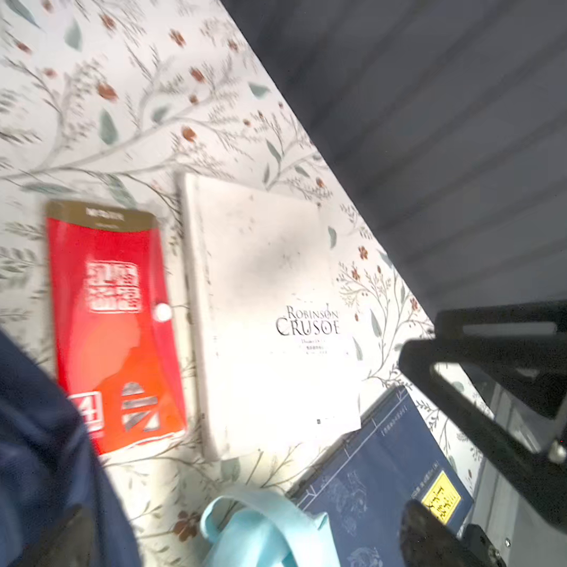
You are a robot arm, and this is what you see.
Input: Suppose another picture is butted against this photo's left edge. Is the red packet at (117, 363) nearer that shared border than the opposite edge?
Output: Yes
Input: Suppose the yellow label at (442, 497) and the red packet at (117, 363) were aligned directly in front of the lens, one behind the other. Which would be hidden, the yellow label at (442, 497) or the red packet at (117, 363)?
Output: The yellow label
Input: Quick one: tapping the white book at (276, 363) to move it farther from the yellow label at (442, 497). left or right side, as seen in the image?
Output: Right
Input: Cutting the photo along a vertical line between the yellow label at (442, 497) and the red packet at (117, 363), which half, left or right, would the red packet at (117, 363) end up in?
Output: Left
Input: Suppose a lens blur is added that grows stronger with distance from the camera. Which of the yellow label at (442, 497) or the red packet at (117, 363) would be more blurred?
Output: The yellow label
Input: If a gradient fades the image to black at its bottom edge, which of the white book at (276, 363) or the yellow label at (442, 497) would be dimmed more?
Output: The yellow label
